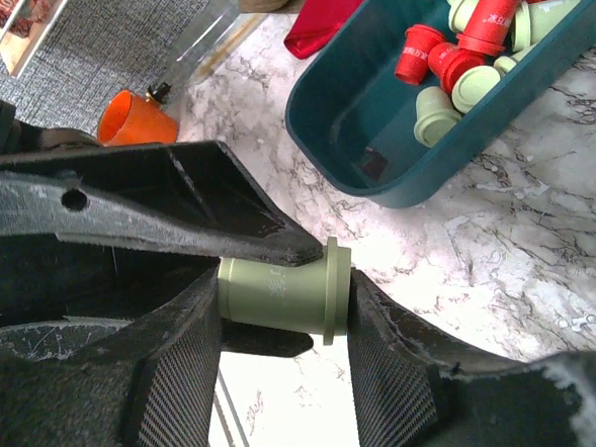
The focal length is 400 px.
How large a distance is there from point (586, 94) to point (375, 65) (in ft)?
0.58

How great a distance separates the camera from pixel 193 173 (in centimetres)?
16.2

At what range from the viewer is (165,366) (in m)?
0.07

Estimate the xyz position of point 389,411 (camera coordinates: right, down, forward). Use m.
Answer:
(0.018, 0.037, 0.078)

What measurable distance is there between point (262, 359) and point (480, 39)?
12.69 inches

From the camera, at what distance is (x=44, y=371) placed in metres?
0.04

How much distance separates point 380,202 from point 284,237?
193mm

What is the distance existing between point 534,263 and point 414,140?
0.14 meters

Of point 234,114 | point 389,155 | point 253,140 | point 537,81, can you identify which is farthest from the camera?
point 234,114

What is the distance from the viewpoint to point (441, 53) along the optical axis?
0.32m

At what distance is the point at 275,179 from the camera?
0.44 meters

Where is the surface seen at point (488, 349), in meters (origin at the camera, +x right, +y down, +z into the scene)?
(0.127, 0.084, 0.264)

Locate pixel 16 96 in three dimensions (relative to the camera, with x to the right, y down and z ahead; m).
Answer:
(-0.433, -0.195, 0.602)

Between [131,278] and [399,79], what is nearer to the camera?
[131,278]

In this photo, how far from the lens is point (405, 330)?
87 mm

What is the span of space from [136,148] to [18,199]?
4.5 centimetres

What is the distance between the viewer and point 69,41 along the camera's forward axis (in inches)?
23.19

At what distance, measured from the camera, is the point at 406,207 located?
1.056 ft

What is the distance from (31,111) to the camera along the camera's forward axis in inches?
24.52

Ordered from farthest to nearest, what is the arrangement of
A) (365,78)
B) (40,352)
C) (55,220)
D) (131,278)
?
(365,78), (131,278), (40,352), (55,220)

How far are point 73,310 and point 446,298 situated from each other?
0.24 meters

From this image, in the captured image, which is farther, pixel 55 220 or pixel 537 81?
pixel 537 81

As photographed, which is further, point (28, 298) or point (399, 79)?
point (399, 79)
